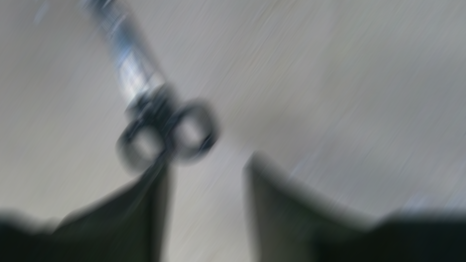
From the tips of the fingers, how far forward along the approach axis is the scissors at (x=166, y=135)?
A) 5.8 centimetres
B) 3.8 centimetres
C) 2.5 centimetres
B
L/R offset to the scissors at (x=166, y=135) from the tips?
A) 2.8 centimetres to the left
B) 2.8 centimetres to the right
A
